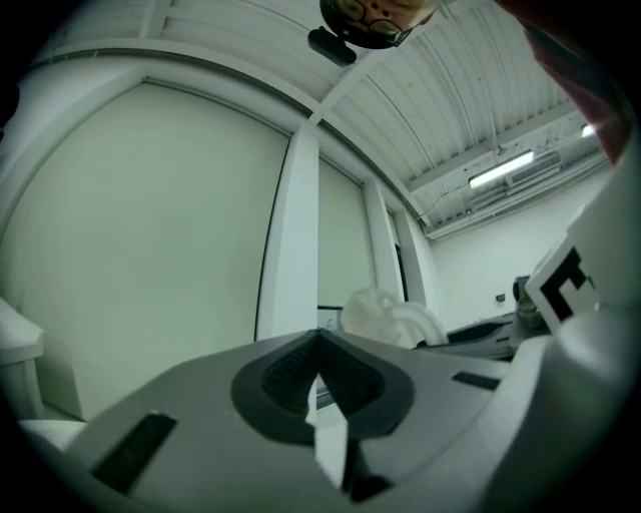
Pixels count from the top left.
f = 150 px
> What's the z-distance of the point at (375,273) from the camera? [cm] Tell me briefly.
The distance from the camera to the point at (375,273) is 134.7 centimetres.
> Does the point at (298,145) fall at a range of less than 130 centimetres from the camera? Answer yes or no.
yes
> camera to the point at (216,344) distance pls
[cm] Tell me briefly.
The point at (216,344) appears at a camera distance of 45.8 centimetres.
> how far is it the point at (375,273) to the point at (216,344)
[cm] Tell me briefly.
The estimated distance from the point at (216,344) to the point at (375,273) is 126.8 centimetres.
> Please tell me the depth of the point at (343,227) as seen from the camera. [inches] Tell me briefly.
The point at (343,227) has a depth from the camera of 48.4 inches.
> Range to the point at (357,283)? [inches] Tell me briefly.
The camera is separated from the point at (357,283) by 44.1 inches.
